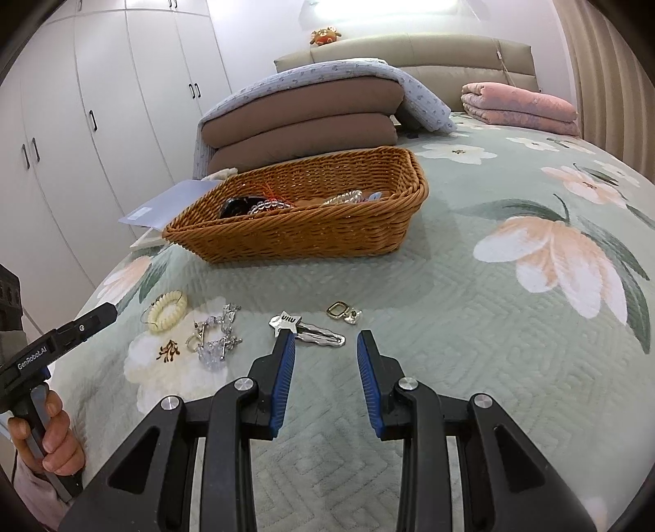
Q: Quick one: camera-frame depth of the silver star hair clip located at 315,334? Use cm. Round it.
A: about 17 centimetres
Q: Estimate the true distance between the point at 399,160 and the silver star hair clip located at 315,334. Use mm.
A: about 238 millimetres
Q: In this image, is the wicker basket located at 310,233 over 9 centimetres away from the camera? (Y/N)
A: Y
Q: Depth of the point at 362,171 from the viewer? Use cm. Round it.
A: about 32 centimetres
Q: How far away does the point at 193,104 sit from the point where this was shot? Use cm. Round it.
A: about 127 centimetres
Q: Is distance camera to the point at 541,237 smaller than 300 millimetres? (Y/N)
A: Y
